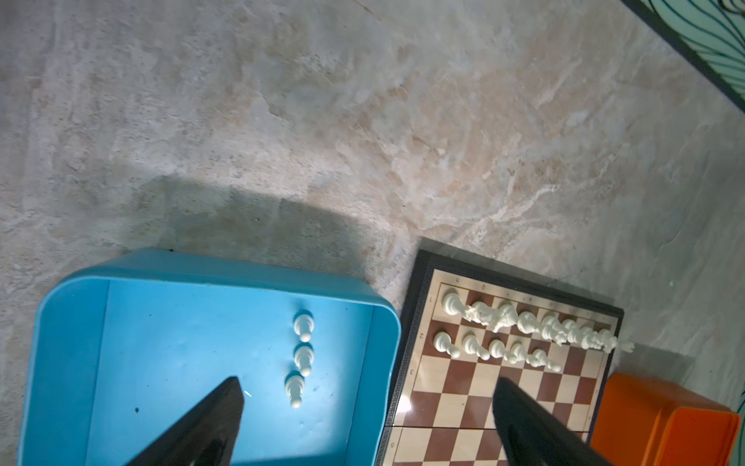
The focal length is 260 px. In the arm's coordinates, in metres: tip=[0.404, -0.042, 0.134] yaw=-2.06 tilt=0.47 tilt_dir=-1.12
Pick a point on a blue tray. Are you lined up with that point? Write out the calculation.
Blue tray: at (156, 322)
Spot straight below the gripper: (320, 292)
Gap right in the image: about -0.112 m
Gap up in the image: about -0.010 m
Image right, in the arm's axes = (cos(yaw), sin(yaw)) = (cos(-2.06), sin(-2.06)) = (-0.470, -0.883)
Image up, in the arm's axes = (-sin(yaw), cos(yaw)) = (0.883, -0.470)
Move = gap right * image right + gap up * image up = -0.112 * (-0.470, -0.883) + (-0.010) * (0.883, -0.470) = (0.044, 0.104) m
Target = tip + move = (0.404, -0.042) + (0.044, 0.104) = (0.448, 0.062) m
Length of the move = sqrt(0.044^2 + 0.104^2) = 0.113 m
Lined up (within 0.02 m)? 0.113 >= 0.02, so no
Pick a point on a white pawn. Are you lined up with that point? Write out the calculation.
White pawn: at (443, 343)
Spot straight below the gripper: (320, 292)
Gap right in the image: about 0.102 m
Gap up in the image: about -0.044 m
Image right, in the arm's axes = (cos(yaw), sin(yaw)) = (cos(-2.06), sin(-2.06)) = (-0.470, -0.883)
Image up, in the arm's axes = (-sin(yaw), cos(yaw)) = (0.883, -0.470)
Move = gap right * image right + gap up * image up = 0.102 * (-0.470, -0.883) + (-0.044) * (0.883, -0.470) = (-0.087, -0.069) m
Target = tip + move = (0.404, -0.042) + (-0.087, -0.069) = (0.317, -0.111) m
Length of the move = sqrt((-0.087)^2 + (-0.069)^2) = 0.111 m
Lined up (within 0.02 m)? 0.111 >= 0.02, so no
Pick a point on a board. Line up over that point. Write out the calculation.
Board: at (440, 429)
Spot straight below the gripper: (320, 292)
Gap right in the image: about 0.110 m
Gap up in the image: about -0.130 m
Image right, in the arm's axes = (cos(yaw), sin(yaw)) = (cos(-2.06), sin(-2.06)) = (-0.470, -0.883)
Image up, in the arm's axes = (-sin(yaw), cos(yaw)) = (0.883, -0.470)
Move = gap right * image right + gap up * image up = 0.110 * (-0.470, -0.883) + (-0.130) * (0.883, -0.470) = (-0.166, -0.036) m
Target = tip + move = (0.404, -0.042) + (-0.166, -0.036) = (0.238, -0.078) m
Length of the move = sqrt((-0.166)^2 + (-0.036)^2) = 0.170 m
Lined up already (within 0.02 m)? 0.170 >= 0.02, so no
